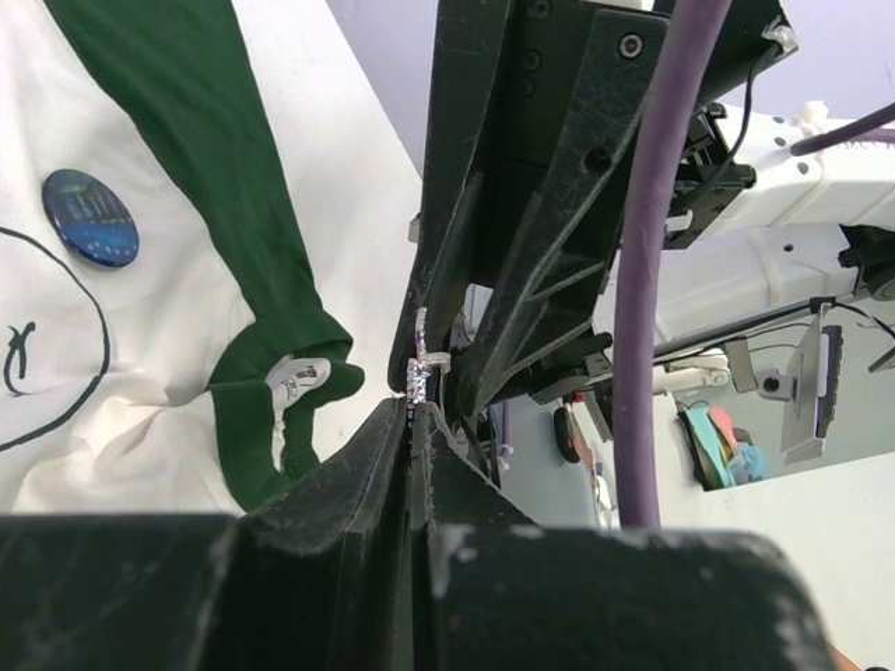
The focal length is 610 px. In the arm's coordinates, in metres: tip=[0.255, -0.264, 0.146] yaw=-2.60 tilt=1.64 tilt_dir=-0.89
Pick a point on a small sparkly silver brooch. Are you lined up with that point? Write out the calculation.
Small sparkly silver brooch: at (418, 375)
Where the gripper would land if lowered straight down: (55, 535)
Offset right in the image ≈ -0.002 m
Offset up in the image ≈ 0.010 m
Image right, in the arm's axes = (cos(yaw), sin(yaw)) = (cos(-2.60), sin(-2.60)) = (-0.857, -0.516)
Image up, in the arm's axes = (-sin(yaw), cos(yaw)) = (0.516, -0.857)
Move = offset right × image right + offset up × image up = -0.002 × (-0.857, -0.516) + 0.010 × (0.516, -0.857) = (0.007, -0.008) m
Target = tip + move = (0.255, -0.264) + (0.007, -0.008) = (0.262, -0.272) m
Distance to move = √(0.007² + (-0.008)²) = 0.011 m
Lined up (within 0.02 m)? 0.011 < 0.02, so yes
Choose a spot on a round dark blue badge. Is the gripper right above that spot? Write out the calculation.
Round dark blue badge: at (90, 218)
Where the gripper would land if lowered straight down: (55, 535)
Offset right in the image ≈ -0.053 m (measured parallel to the ground, though from here the point appears right of the landing spot)
Offset up in the image ≈ 0.114 m
Image right, in the arm's axes = (cos(yaw), sin(yaw)) = (cos(-2.60), sin(-2.60)) = (-0.857, -0.516)
Image up, in the arm's axes = (-sin(yaw), cos(yaw)) = (0.516, -0.857)
Move = offset right × image right + offset up × image up = -0.053 × (-0.857, -0.516) + 0.114 × (0.516, -0.857) = (0.104, -0.070) m
Target = tip + move = (0.255, -0.264) + (0.104, -0.070) = (0.359, -0.334) m
Distance to move = √(0.104² + (-0.070)²) = 0.125 m
Lined up (within 0.02 m)? 0.125 ≥ 0.02, so no
